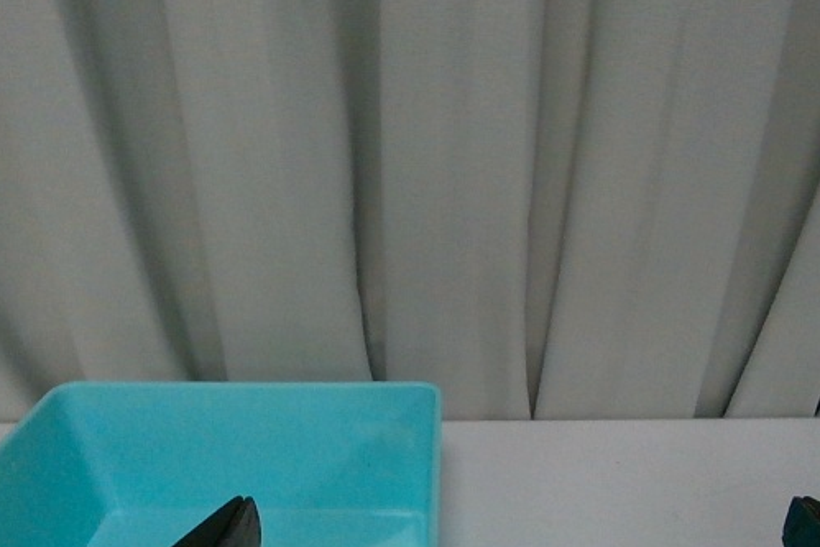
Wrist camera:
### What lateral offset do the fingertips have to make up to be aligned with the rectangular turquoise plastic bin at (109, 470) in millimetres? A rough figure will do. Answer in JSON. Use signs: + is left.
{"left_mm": 237}

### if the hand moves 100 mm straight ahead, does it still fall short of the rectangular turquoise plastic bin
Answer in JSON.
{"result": true}

